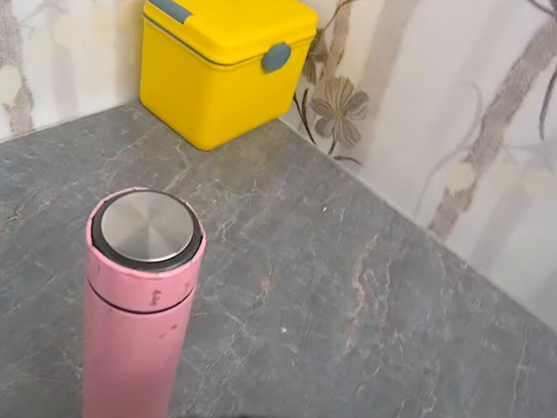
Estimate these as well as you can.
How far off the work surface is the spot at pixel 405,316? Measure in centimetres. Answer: 0.0 centimeters
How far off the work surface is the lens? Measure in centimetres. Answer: 40.8 centimeters
